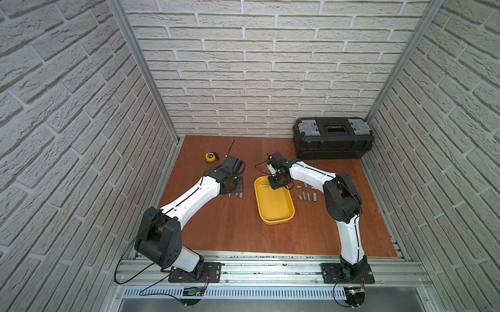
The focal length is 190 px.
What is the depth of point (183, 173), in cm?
107.0
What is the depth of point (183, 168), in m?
1.09
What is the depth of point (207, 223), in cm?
88.9
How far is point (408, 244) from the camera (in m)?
0.85
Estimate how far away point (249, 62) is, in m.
0.89
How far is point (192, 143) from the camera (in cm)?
121.9
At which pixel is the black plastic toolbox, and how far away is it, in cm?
(314, 138), 100.7 cm
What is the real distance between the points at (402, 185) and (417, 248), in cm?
26.7
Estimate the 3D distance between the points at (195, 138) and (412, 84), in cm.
117.9
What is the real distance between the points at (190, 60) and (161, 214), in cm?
73.7
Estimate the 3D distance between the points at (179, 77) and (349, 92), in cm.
89.2
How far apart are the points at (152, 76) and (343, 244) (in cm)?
110.9
